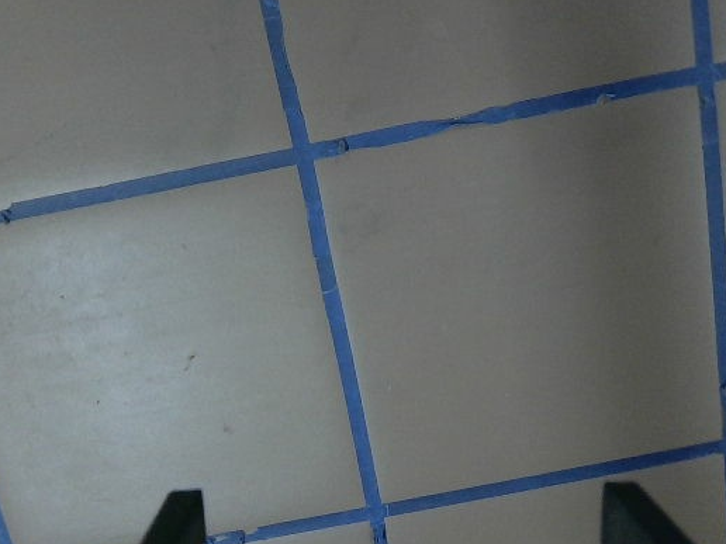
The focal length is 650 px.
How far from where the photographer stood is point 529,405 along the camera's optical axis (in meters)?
0.426

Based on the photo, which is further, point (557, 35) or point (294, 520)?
point (294, 520)

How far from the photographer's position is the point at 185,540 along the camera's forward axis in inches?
5.09

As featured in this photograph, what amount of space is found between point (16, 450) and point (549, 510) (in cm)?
35.3

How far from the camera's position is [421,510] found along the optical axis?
1.444 ft

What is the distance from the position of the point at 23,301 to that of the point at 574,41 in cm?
36.2

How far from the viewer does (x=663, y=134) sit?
1.277 feet

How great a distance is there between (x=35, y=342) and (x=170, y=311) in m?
0.087

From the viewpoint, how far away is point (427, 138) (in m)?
0.384

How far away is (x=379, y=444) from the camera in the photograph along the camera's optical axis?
42.8 cm

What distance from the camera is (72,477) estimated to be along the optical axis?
424mm

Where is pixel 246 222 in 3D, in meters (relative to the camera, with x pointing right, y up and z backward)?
(-0.070, 0.030, -0.391)

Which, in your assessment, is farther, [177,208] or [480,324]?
[480,324]

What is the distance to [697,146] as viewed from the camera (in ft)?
1.285

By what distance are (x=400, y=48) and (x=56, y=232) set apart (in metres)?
0.229

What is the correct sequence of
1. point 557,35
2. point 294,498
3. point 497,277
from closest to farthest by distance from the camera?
point 557,35
point 497,277
point 294,498

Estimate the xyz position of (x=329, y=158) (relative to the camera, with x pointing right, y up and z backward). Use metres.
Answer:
(-0.019, 0.067, -0.384)

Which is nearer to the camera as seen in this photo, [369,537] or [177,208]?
[177,208]

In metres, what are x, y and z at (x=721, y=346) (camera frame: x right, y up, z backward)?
(0.228, -0.048, -0.422)

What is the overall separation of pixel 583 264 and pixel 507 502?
0.167 m

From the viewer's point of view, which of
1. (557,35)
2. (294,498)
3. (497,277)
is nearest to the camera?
(557,35)

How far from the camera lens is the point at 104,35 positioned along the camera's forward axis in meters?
0.363

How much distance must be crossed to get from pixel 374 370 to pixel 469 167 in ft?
0.455
